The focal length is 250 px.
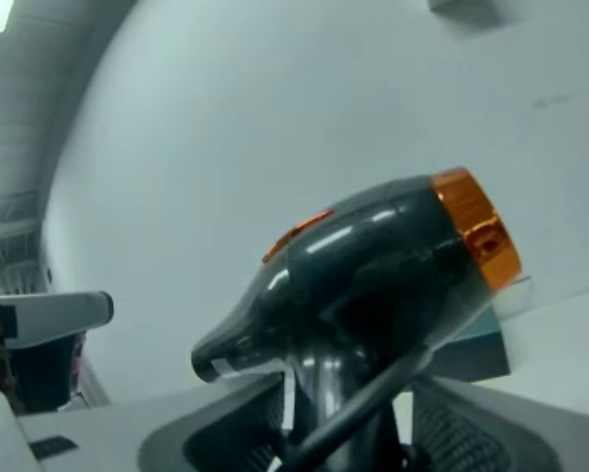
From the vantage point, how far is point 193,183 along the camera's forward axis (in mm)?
664

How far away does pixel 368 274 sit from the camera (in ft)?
0.300

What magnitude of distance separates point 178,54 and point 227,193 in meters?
0.466

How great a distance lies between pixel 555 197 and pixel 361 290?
1.341 ft

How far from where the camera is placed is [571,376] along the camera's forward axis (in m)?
0.164

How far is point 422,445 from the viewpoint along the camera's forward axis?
0.263ft

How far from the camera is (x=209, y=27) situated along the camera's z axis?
0.582 metres

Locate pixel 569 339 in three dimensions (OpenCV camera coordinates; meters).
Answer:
(0.361, 0.140, 0.204)

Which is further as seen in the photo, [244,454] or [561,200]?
[561,200]

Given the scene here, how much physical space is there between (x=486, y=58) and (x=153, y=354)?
1403 millimetres

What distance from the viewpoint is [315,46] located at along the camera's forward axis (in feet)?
1.432

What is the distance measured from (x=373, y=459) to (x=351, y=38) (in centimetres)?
55.8

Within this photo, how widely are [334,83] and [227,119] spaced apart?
266mm

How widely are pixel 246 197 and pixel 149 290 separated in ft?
1.969

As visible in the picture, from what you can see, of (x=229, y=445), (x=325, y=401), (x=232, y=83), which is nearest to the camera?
(x=229, y=445)

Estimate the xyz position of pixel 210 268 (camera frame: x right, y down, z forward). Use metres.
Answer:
(-0.222, 0.083, 0.678)

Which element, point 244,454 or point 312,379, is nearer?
point 244,454

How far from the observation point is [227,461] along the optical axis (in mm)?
68

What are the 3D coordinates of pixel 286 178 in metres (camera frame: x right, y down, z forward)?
(-0.017, -0.114, 0.509)

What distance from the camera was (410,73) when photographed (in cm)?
35.5

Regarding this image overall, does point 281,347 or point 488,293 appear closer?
point 488,293

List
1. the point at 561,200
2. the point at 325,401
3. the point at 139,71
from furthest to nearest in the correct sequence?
the point at 139,71 → the point at 561,200 → the point at 325,401

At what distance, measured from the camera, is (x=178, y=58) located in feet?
2.154
